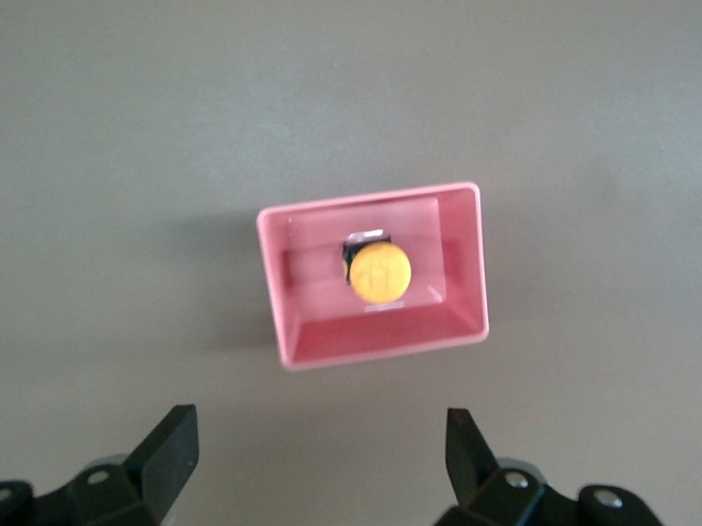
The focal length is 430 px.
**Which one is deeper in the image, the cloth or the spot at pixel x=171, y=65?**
This photo doesn't show any cloth.

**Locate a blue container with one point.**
I'd need a view that shows the blue container, and this one doesn't.

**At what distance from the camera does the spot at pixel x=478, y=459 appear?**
The camera is 11.5 centimeters from the spot at pixel x=478, y=459.

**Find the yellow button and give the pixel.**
x=381, y=274

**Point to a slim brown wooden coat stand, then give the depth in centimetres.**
No slim brown wooden coat stand in view, so I can't say.

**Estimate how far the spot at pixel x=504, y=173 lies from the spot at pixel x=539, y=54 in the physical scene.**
roughly 9.6 centimeters

